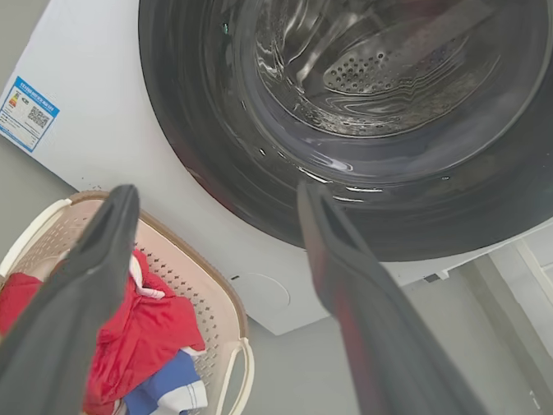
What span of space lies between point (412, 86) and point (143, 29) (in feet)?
1.022

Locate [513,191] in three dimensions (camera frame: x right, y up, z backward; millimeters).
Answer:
(254, 18, -457)

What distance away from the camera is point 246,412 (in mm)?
684

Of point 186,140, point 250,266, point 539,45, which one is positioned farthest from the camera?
point 250,266

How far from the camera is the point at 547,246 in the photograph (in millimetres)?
1748

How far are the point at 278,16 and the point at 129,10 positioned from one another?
16.5 cm

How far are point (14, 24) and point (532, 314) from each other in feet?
6.713

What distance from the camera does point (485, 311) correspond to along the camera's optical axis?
5.687 feet

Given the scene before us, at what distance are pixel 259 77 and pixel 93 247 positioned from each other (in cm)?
42.8

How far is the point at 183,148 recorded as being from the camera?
1.555ft

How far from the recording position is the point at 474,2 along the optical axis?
0.388 meters

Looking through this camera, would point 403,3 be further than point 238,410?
No

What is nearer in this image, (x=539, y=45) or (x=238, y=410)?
(x=539, y=45)

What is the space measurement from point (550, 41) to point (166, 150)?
0.436 m

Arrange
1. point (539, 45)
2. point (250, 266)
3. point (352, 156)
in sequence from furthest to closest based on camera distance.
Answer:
point (250, 266), point (352, 156), point (539, 45)

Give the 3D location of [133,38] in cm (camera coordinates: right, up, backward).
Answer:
(-16.4, 19.3, -43.1)

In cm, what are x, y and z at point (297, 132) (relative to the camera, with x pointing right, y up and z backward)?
(2.6, 9.8, -52.5)

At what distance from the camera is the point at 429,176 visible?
491 millimetres

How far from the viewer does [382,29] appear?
43.7 centimetres

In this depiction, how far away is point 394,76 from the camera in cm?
47.3

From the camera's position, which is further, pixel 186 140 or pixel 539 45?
pixel 186 140

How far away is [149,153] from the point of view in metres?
0.537

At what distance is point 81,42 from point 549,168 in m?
0.534
